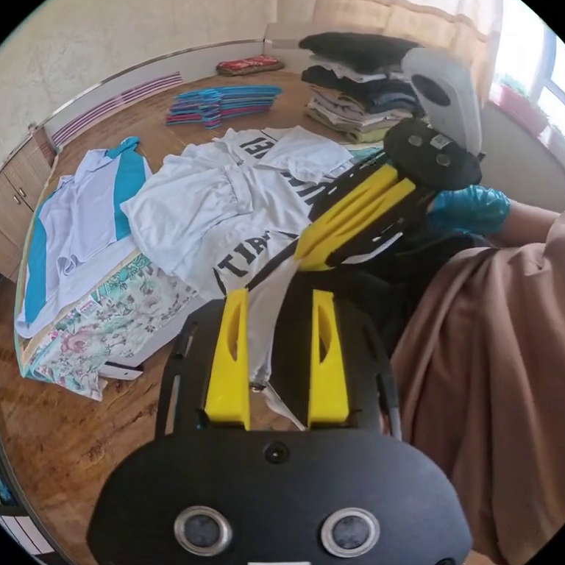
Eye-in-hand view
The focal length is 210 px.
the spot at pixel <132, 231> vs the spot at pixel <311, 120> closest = The spot at pixel <132, 231>.
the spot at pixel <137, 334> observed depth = 18.7 inches.
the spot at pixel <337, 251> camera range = 4.4 inches.
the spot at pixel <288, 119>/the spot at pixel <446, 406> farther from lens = The spot at pixel <288, 119>.
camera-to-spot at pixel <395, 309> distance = 7.6 inches.
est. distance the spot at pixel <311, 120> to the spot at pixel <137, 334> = 36.3 inches.
